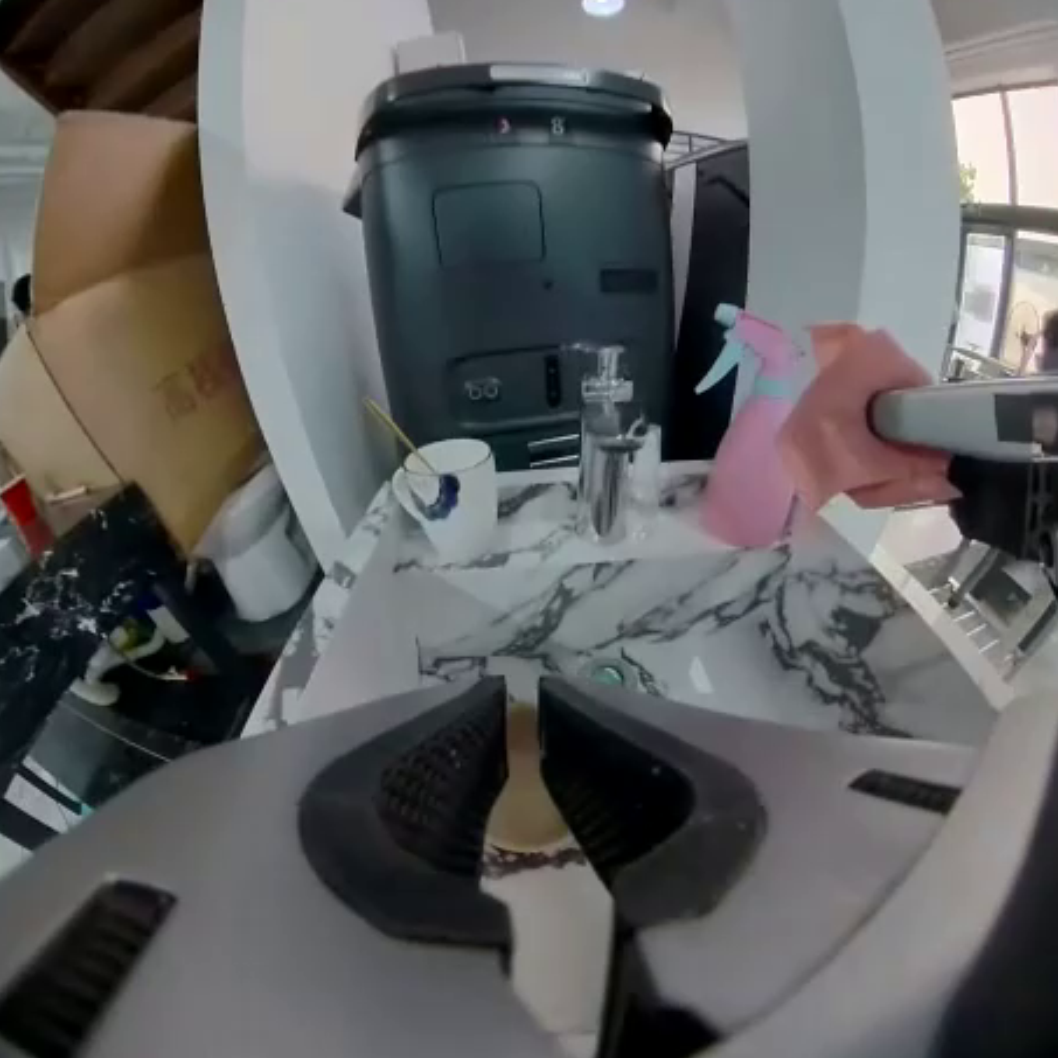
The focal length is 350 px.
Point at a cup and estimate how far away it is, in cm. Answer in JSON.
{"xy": [461, 529], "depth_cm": 29.6}
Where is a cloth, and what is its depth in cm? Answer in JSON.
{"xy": [834, 454], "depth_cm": 14.5}
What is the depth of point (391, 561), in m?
0.311
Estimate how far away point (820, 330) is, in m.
0.152
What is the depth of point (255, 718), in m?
0.146
